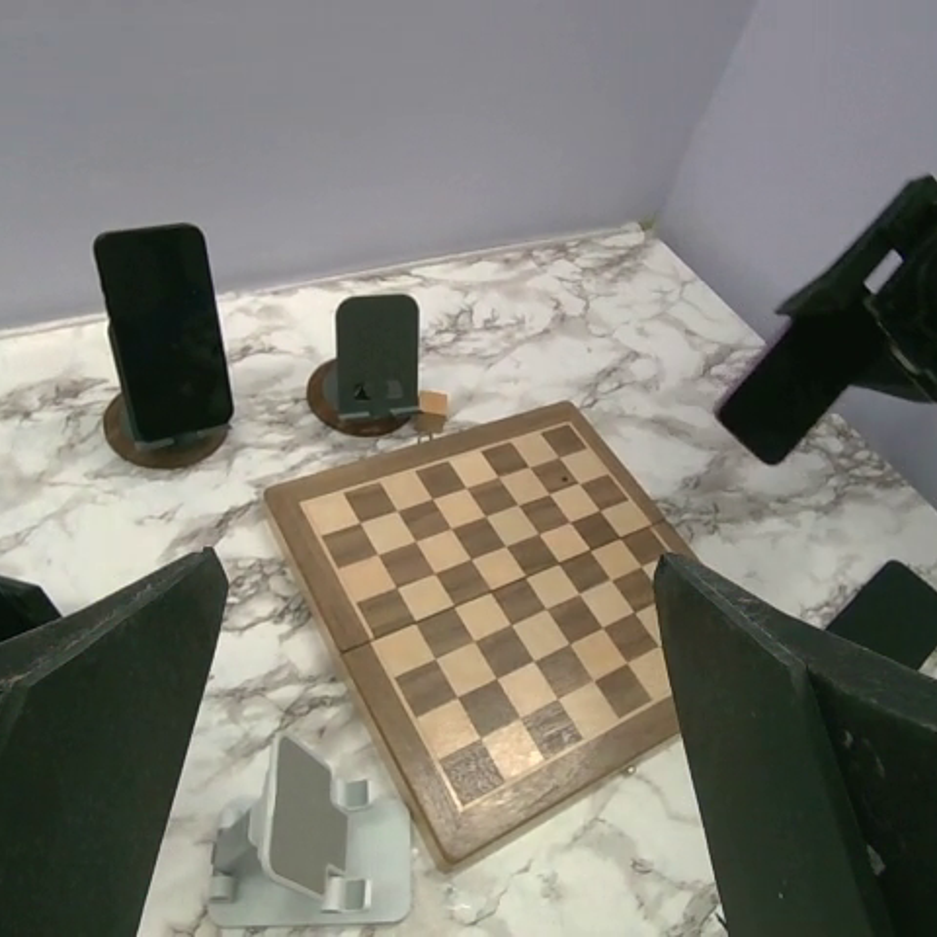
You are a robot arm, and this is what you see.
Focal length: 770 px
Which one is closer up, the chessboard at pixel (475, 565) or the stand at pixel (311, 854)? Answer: the stand
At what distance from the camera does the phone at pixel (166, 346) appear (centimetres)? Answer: about 53 cm
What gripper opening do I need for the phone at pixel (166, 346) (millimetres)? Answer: about 72 mm
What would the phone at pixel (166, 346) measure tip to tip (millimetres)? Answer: about 147 mm
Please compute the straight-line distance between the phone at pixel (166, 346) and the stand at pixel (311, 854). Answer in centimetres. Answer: about 35 cm
